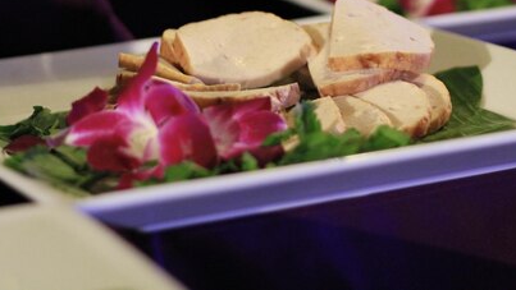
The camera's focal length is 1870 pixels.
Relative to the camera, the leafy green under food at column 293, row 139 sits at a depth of 85.7 centimetres.
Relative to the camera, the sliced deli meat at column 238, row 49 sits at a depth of 93.7 centimetres.
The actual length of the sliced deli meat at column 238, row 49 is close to 7.6 centimetres.
